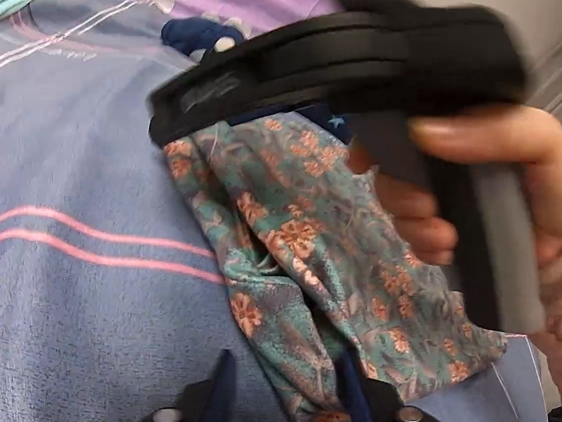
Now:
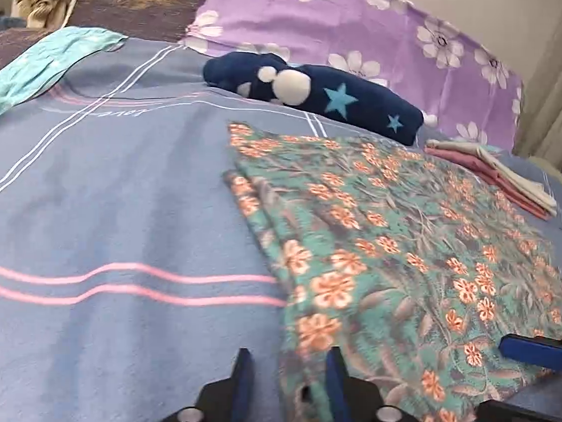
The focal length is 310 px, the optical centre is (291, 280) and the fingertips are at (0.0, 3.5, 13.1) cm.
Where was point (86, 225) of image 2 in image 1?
[10, 163]
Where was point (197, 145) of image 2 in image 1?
[139, 100]
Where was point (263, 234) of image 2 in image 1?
[192, 200]
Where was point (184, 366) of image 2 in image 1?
[93, 330]
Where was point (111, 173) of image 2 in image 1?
[47, 113]
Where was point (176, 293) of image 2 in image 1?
[92, 249]
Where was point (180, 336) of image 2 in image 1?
[91, 297]
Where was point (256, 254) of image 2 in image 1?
[181, 220]
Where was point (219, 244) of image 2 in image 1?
[143, 204]
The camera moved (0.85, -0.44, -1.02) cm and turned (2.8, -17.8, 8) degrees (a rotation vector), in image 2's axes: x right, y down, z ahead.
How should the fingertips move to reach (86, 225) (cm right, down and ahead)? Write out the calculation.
In image 1: (10, 163)
Lens distortion: too large to triangulate
Estimated depth ≈ 17.7 cm
Right of the camera ≈ -14.1 cm
Down from the camera ≈ -3.8 cm
From the fingertips = (right, down, depth) − fingertips = (-14.1, -3.8, 17.7) − (0.0, 3.5, 13.1) = (-14.1, -7.3, 4.6) cm
Between the fingers? no
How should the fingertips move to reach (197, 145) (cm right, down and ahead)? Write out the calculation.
In image 1: (139, 100)
Lens distortion: too large to triangulate
Estimated depth ≈ 27.1 cm
Right of the camera ≈ -9.0 cm
Down from the camera ≈ -13.0 cm
From the fingertips = (right, down, depth) − fingertips = (-9.0, -13.0, 27.1) − (0.0, 3.5, 13.1) = (-9.0, -16.5, 14.0) cm
Between the fingers? no
